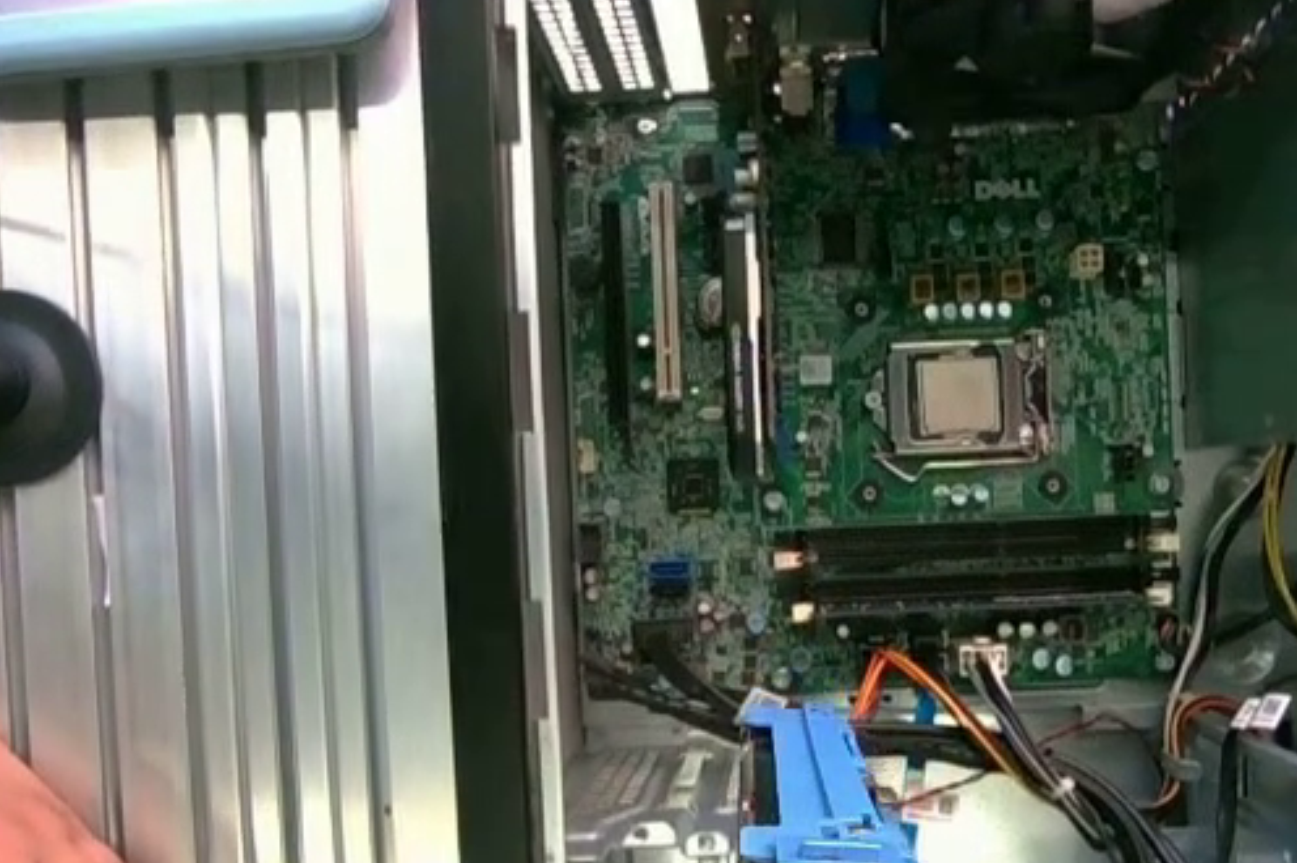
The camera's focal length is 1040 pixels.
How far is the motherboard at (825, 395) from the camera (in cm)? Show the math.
Physical size ≈ 24.2 cm
Edge pixels: (572, 402), (1168, 386)
Size in pixels = √((1168 − 572)² + (402 − 386)²) = 596 px
Distance = focal length × physical size / size in pixels = 1040 × 24.2 / 596 = 42.2 cm
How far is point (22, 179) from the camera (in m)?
0.443
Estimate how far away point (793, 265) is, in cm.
42.1
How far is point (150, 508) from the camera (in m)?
0.446
